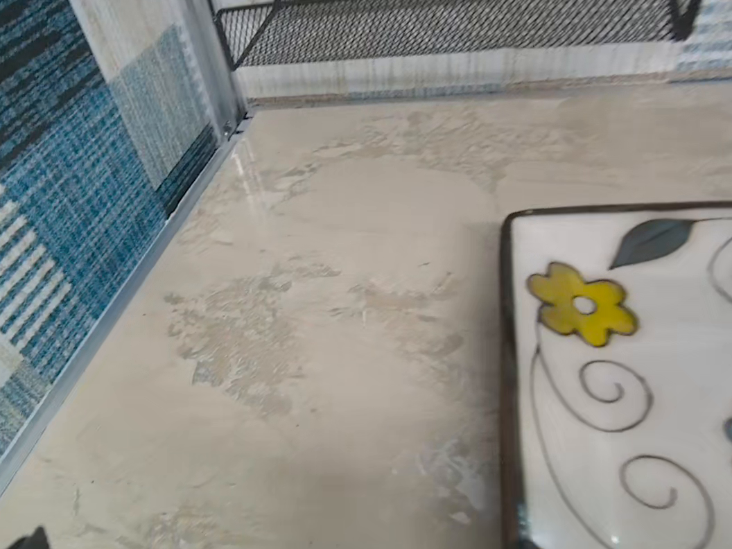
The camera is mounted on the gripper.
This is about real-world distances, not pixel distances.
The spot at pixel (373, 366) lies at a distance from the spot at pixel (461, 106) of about 0.29 m.
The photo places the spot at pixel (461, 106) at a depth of 0.47 m.
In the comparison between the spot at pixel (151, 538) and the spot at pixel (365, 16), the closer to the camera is the spot at pixel (151, 538).
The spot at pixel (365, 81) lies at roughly 0.51 m from the camera.
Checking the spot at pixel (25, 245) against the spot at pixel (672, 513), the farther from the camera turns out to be the spot at pixel (25, 245).
